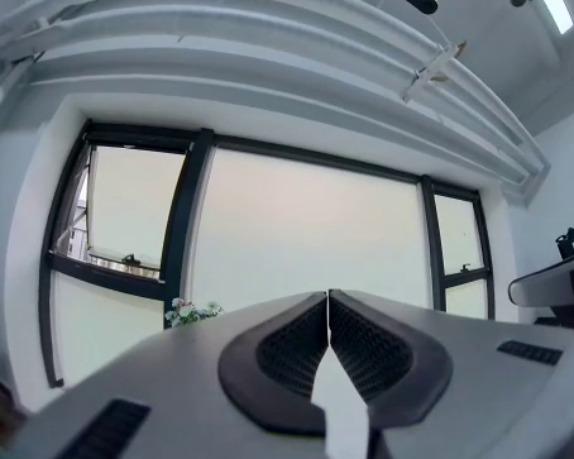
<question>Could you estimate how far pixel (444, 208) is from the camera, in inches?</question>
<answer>~52.2in</answer>
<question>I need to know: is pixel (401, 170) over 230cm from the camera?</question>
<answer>no</answer>
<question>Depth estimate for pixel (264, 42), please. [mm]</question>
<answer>~625mm</answer>
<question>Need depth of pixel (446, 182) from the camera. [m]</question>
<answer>~1.334m</answer>
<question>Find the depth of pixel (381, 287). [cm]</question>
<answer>~114.4cm</answer>
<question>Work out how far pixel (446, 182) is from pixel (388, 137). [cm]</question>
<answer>~94.9cm</answer>
